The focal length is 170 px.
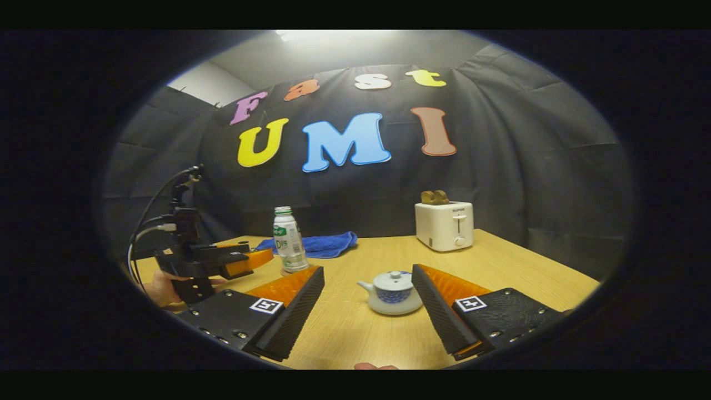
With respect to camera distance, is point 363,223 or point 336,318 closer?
point 336,318

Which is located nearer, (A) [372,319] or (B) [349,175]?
(A) [372,319]

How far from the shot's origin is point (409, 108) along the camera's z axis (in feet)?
1.766

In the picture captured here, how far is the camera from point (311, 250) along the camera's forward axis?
1.670 feet

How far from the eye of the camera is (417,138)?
555mm

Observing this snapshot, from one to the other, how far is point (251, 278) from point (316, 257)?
209 millimetres

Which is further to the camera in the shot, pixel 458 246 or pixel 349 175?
pixel 349 175

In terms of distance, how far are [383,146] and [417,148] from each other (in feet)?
0.430

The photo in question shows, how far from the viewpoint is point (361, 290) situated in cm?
28.0

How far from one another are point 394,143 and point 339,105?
32.3 centimetres

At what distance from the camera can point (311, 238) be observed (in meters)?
0.590

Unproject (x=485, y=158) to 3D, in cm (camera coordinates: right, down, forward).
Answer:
(53.7, -26.1, 48.8)

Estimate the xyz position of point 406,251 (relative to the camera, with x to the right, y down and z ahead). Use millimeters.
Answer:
(148, 127, 464)

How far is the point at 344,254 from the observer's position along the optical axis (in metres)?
0.498

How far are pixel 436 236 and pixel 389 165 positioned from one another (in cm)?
33.7

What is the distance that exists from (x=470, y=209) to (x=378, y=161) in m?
0.375

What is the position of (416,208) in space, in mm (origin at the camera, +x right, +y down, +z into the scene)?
(211, -19, 556)

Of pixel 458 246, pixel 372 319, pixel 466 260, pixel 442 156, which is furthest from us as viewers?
pixel 442 156

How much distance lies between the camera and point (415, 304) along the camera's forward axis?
7.71 inches

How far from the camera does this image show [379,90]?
547mm

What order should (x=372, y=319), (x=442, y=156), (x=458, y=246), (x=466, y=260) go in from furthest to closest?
(x=442, y=156) → (x=458, y=246) → (x=466, y=260) → (x=372, y=319)

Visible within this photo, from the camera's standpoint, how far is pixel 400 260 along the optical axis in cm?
41.0

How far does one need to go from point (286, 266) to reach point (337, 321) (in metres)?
0.220
